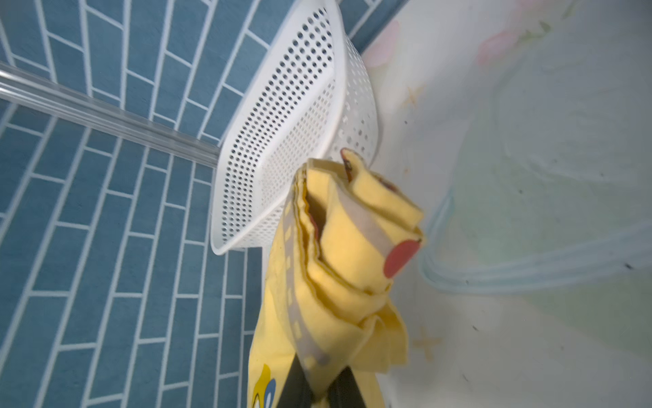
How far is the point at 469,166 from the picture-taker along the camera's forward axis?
181mm

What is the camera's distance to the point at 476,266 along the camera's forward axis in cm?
16.6

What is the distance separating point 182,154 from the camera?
471 mm

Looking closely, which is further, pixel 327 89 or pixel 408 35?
pixel 327 89

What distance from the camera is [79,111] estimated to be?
37.7cm

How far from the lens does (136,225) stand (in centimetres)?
39.0

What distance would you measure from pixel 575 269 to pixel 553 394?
6.7 cm

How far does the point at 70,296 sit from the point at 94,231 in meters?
0.091

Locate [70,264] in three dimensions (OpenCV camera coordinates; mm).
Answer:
(-357, 65, 326)

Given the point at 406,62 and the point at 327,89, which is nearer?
the point at 406,62

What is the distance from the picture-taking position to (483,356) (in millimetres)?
153

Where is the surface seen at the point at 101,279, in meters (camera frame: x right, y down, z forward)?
(-0.328, 0.089, 0.341)

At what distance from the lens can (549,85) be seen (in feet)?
0.502

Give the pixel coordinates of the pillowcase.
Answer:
(352, 268)

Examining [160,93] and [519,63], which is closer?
[519,63]

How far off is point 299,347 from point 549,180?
179mm

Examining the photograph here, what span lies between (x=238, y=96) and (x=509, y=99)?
1.254ft

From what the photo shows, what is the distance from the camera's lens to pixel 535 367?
0.439 ft
